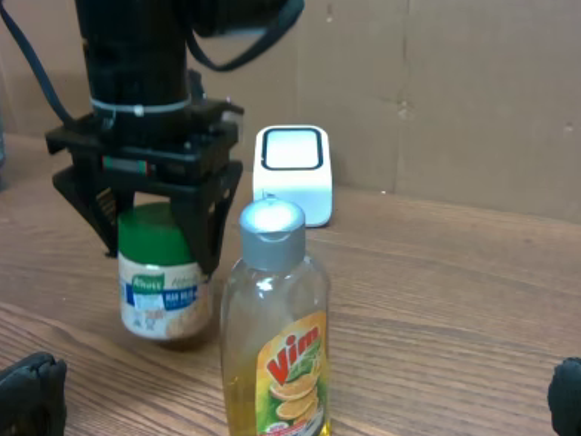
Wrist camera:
the green-lidded jar at (163, 281) less than 50 centimetres from the end effector fingertips
[A] Yes
[B] No
[A]
Compared with the jaws, is the yellow bottle at (274, 346) on the left or the right?
[A] left
[B] right
[A]
After going 7 centimetres forward, am I still short of the yellow bottle at (274, 346)?
[A] Yes
[B] No
[A]
